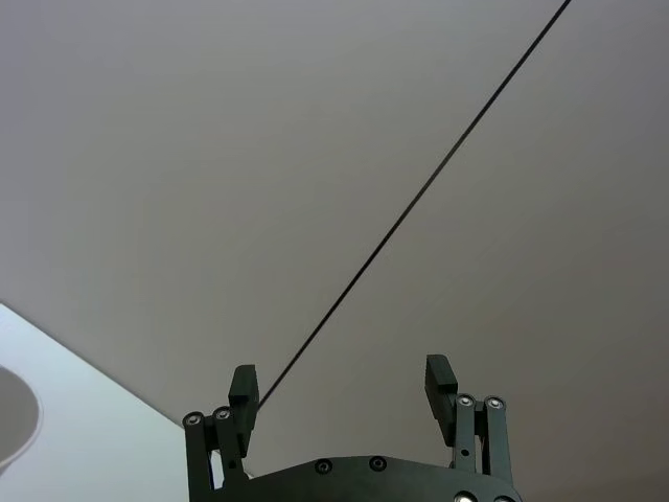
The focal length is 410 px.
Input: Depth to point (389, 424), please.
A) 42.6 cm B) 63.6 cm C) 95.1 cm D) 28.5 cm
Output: A
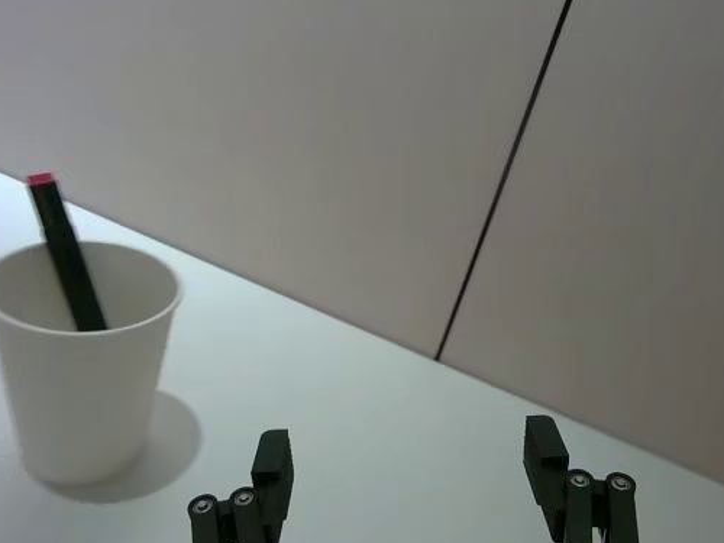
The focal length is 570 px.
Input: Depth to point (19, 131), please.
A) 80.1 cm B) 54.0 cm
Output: B
